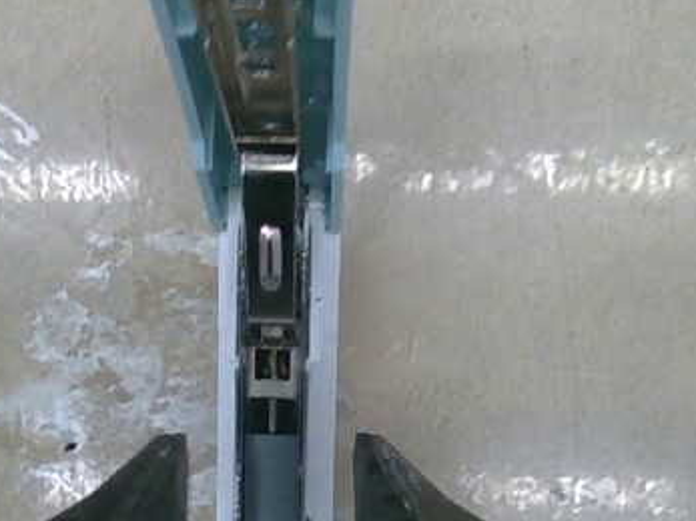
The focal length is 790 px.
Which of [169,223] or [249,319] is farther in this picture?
[169,223]

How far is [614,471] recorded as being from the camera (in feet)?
0.672

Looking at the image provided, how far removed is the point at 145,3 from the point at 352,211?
73 mm

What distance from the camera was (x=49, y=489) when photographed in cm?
20.1

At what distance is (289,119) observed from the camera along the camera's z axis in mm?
144

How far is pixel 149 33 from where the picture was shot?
201mm

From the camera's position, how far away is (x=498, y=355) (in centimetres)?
20.4

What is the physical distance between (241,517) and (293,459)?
0.019 metres

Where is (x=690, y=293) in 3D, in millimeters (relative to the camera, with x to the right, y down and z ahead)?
(85, 9, 205)

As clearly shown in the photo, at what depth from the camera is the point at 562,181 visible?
0.204m

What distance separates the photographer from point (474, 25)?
20.3cm

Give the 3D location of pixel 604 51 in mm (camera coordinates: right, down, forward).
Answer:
(61, -50, 204)

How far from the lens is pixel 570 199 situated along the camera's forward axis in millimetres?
204

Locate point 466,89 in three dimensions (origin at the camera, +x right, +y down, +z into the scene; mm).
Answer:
(28, -41, 203)

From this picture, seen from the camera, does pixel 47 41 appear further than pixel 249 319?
Yes

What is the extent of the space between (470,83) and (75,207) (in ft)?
0.341

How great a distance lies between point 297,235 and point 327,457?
0.197 ft

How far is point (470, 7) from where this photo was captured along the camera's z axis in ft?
0.666

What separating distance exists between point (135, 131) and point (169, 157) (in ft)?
0.036

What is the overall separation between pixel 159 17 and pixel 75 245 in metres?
0.103
